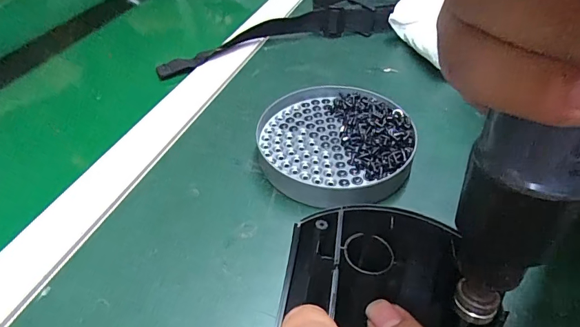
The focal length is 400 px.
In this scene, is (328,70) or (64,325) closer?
(64,325)

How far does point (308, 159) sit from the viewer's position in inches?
11.18

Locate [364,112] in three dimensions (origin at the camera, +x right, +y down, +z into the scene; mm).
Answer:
(57, -39, 306)

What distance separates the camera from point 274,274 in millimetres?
230

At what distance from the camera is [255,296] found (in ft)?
0.725

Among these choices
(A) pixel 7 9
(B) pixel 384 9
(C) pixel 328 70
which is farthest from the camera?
(A) pixel 7 9

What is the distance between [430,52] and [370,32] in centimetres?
9.0

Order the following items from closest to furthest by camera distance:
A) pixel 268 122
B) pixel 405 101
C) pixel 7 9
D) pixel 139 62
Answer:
pixel 268 122 → pixel 405 101 → pixel 7 9 → pixel 139 62

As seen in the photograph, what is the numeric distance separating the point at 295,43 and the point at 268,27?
0.109ft

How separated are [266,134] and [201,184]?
62 mm

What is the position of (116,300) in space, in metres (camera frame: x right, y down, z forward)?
(-0.095, 0.075, 0.221)

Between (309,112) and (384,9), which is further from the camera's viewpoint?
(384,9)

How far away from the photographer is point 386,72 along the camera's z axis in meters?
0.385

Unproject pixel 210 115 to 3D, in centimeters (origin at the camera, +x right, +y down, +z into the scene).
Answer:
(-6.9, -4.1, 34.6)

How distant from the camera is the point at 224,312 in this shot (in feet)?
0.704

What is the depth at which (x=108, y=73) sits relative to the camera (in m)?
0.913

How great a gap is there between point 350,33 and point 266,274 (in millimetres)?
301

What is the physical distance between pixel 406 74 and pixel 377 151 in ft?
0.466

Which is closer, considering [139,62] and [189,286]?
[189,286]

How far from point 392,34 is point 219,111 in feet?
0.683

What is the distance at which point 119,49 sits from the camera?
2.891 ft

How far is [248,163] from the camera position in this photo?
29.8 cm

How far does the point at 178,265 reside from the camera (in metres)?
0.236
